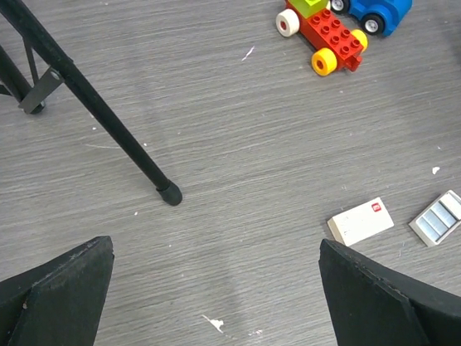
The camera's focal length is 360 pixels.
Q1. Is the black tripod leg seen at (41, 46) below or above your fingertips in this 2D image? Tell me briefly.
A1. In the 2D image, the black tripod leg seen at (41, 46) is above the fingertips.

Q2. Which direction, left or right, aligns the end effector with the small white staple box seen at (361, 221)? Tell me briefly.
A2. I'd say right.

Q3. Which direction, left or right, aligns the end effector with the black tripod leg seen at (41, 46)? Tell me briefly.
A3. I'd say left.

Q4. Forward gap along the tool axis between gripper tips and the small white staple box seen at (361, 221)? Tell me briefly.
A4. I'd say 4.8 inches.

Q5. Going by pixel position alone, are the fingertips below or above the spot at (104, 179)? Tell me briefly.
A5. In the photo, the fingertips are below the spot at (104, 179).

